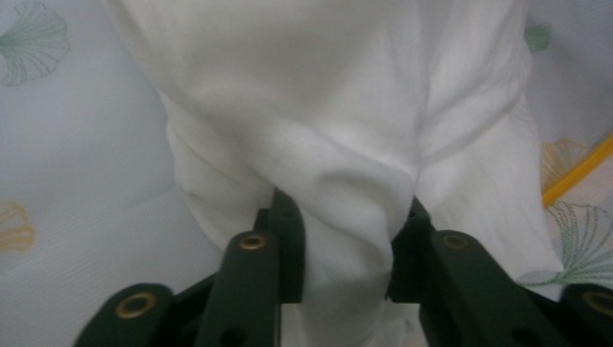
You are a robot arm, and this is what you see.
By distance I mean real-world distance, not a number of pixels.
So how far is the spot at <237, 184> from the spot at <522, 138>? Roughly is fine. The spot at <237, 184> and the spot at <522, 138> sit about 4in from each other.
Which is the far one, the spot at <526, 133> or the spot at <288, 253>? Looking at the spot at <526, 133> and the spot at <288, 253>, the one further back is the spot at <526, 133>.
From where this photo was taken, how far away is the white fabric @ <340, 180>? Roughly is fine. In camera coordinates, the white fabric @ <340, 180> has a depth of 3in.
Check which of the spot at <431, 289> and the spot at <191, 258> is farther from the camera. Of the spot at <431, 289> and the spot at <191, 258>, the one farther from the camera is the spot at <191, 258>.
Estimate the distance from the camera to the spot at <237, 184>. Roughly is fine. In this image, the depth of the spot at <237, 184> is roughly 4in.
Please determine whether the spot at <340, 175> is closer to the camera than the spot at <522, 138>. Yes
